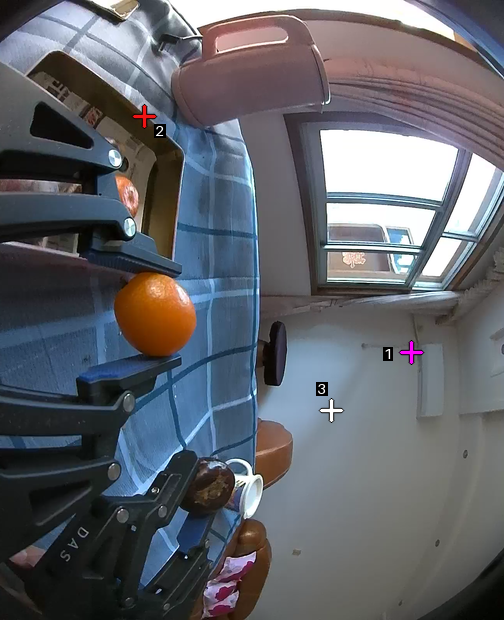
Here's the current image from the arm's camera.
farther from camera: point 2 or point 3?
point 3

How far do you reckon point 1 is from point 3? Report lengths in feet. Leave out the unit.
3.7

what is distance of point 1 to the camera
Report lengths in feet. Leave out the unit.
6.9

